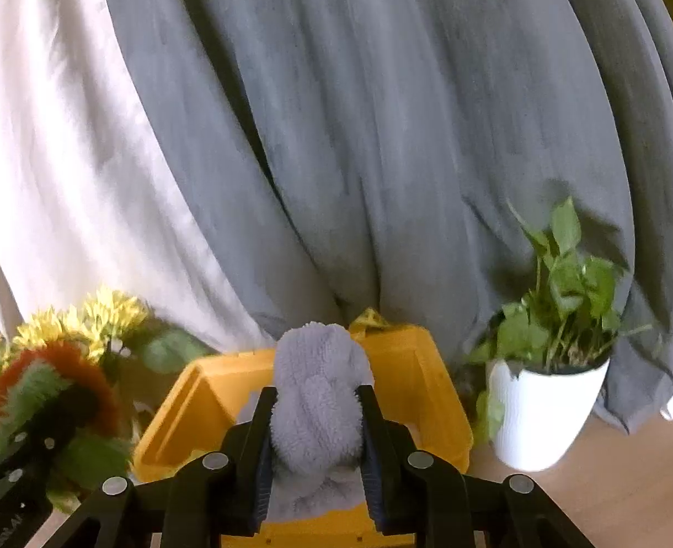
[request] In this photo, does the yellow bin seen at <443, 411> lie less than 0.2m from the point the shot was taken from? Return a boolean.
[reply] false
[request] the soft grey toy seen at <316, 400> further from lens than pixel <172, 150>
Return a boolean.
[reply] false
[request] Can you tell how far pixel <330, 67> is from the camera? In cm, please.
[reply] 33.7cm
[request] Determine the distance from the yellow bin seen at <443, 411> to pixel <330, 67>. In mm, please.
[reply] 367mm
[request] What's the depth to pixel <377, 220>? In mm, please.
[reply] 379mm
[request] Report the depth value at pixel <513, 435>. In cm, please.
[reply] 28.7cm
